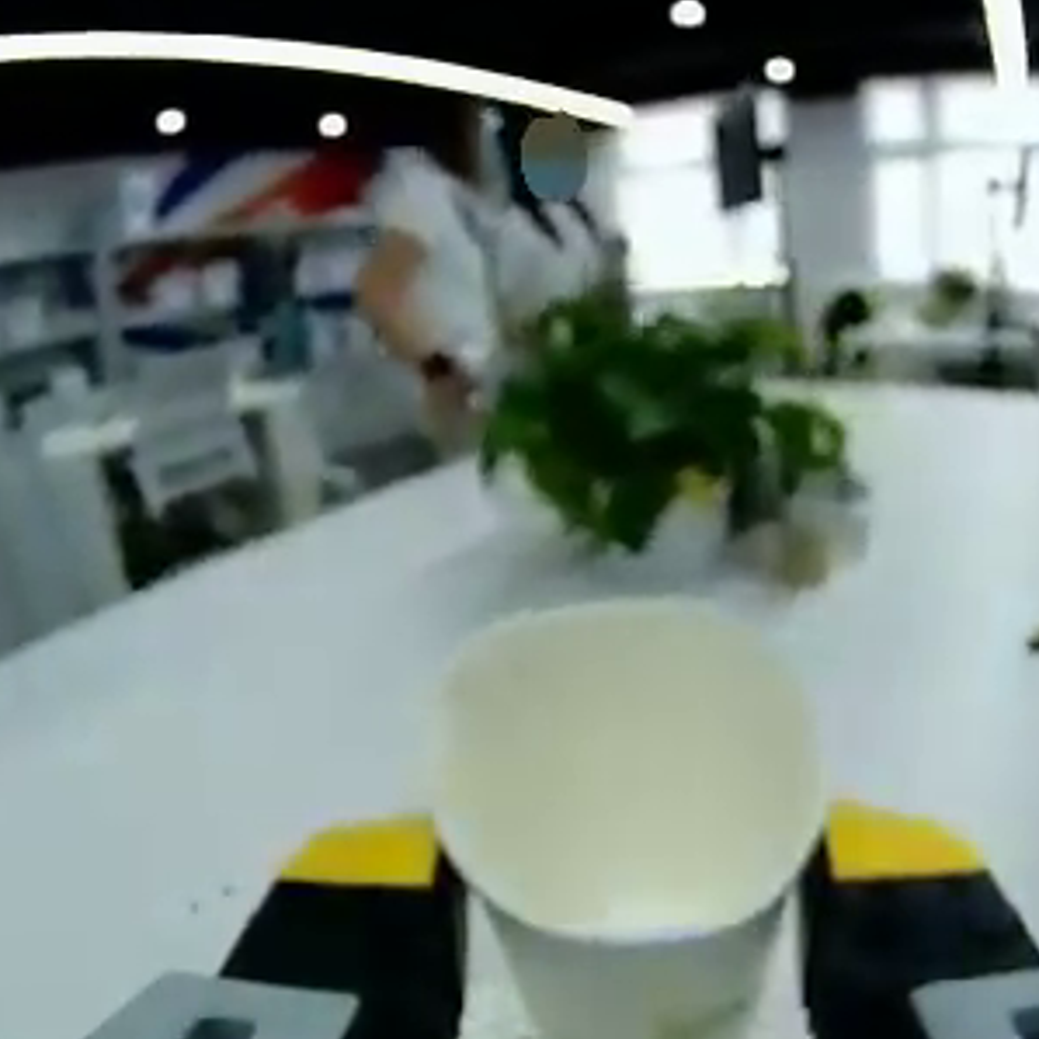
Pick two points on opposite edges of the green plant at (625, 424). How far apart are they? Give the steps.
Actual size ≈ 37.2 cm
Endpoints: (495, 405), (846, 458)
Apparent size = √((846 - 495)² + (458 - 405)²) = 355 px
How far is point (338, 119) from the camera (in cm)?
529.4
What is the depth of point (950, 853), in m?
0.08
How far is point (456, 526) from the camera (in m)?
1.05
